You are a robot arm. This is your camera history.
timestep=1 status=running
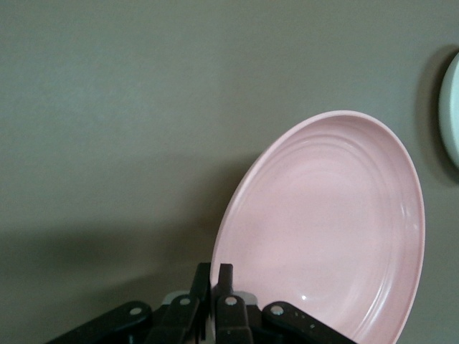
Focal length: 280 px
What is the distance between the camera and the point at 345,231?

Depth: 0.211m.

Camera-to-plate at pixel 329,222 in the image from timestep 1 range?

The plate at pixel 329,222 in the image from timestep 1 sits about 0.206m away.

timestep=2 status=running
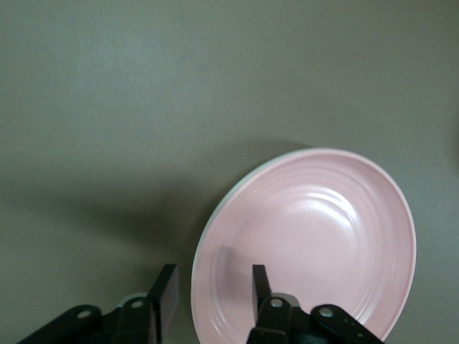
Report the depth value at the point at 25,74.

Estimated at 0.175m.

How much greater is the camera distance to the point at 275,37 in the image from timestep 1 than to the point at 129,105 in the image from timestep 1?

by 0.052m

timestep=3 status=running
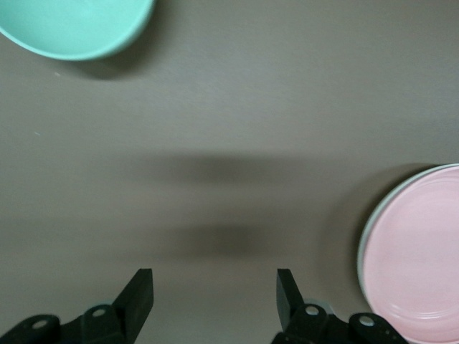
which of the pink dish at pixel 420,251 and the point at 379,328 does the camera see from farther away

It's the pink dish at pixel 420,251.

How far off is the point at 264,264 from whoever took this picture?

Estimated at 0.309m.

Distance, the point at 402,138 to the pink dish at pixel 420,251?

The distance is about 0.127m.

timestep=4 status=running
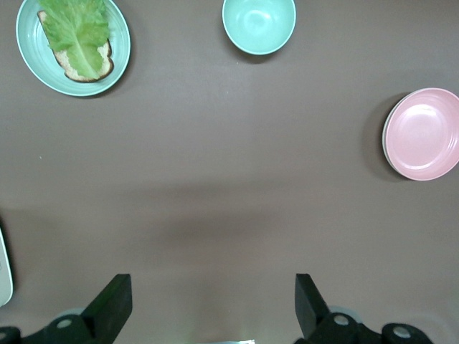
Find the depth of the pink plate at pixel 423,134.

The camera is 0.609m from the pink plate at pixel 423,134.

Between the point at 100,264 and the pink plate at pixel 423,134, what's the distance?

I'd say 0.777m.

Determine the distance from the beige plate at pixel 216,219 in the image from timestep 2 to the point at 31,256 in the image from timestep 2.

Around 0.130m, point to point.

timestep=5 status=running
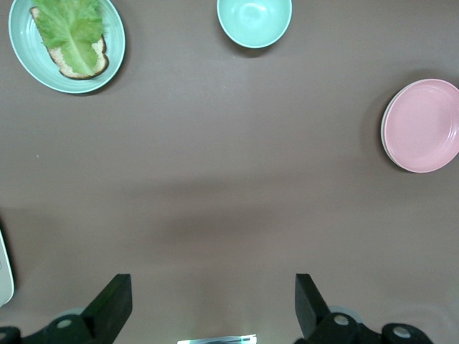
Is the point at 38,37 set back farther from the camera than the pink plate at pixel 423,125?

no

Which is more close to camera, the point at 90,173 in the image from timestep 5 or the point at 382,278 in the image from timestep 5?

I'd say the point at 90,173 in the image from timestep 5.

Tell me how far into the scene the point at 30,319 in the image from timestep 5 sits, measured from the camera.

The depth is 0.638m.

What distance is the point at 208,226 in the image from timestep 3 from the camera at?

It's about 0.298m away.

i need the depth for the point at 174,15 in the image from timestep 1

Around 0.215m.

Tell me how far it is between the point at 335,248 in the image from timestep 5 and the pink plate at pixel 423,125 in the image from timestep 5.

It comes to 0.337m.

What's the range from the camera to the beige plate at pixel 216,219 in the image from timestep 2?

Close to 0.198m.

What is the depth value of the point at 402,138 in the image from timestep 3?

Its depth is about 0.290m.

